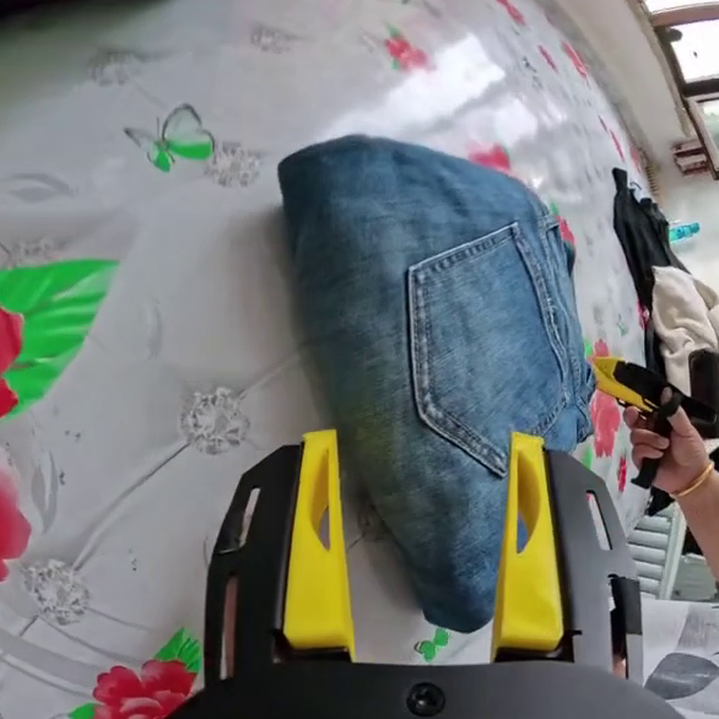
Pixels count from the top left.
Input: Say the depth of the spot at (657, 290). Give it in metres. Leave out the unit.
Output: 0.755
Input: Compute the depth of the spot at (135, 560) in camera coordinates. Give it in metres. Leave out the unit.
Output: 0.126
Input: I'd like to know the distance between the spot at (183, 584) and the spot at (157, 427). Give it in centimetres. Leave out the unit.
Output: 7.6
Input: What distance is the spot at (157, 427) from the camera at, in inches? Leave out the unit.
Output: 5.8
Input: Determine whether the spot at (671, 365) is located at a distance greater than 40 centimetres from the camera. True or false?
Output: True.
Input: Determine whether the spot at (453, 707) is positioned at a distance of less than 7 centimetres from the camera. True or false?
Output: True.
